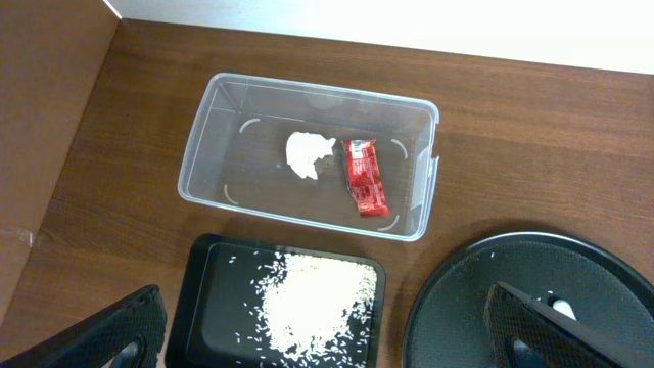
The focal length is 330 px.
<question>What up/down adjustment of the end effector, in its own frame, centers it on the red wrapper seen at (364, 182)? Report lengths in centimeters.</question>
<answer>For the arm to point straight at the red wrapper seen at (364, 182), its up/down shift in gripper coordinates is 14.5 centimeters down.</answer>
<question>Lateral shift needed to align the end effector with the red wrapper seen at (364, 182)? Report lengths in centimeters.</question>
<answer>Centering the tool tip on the red wrapper seen at (364, 182) calls for a sideways translation of 5.3 centimeters to the right.</answer>
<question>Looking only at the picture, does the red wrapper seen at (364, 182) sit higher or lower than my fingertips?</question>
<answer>In the picture, the red wrapper seen at (364, 182) appears higher than the fingertips.</answer>
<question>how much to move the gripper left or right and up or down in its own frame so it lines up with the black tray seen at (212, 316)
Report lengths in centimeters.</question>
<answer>The alignment correction needed for the black tray seen at (212, 316) in the gripper's own frame is 16.6 centimeters to the left and 30.4 centimeters down.</answer>
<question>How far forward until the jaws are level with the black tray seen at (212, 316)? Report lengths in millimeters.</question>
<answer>Ignoring sideways offset, the black tray seen at (212, 316) is ahead of the fingertips along the gripper's axis by 268 millimeters.</answer>
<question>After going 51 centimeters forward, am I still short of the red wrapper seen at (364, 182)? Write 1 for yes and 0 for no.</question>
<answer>0</answer>
